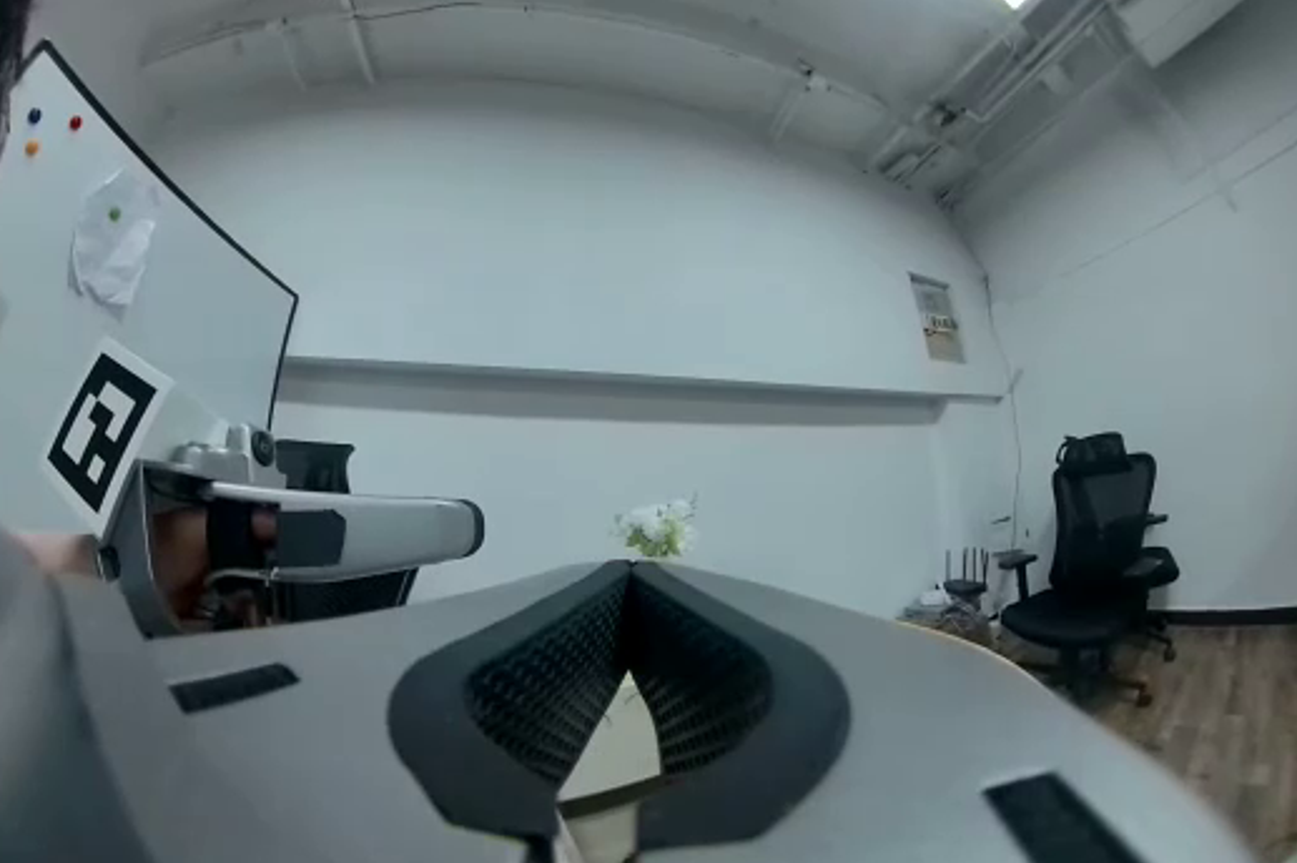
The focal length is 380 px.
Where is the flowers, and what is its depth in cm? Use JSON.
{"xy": [656, 525], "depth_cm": 65.4}
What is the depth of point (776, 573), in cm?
144.0
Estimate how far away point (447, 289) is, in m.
1.288
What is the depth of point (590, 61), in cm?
161.6
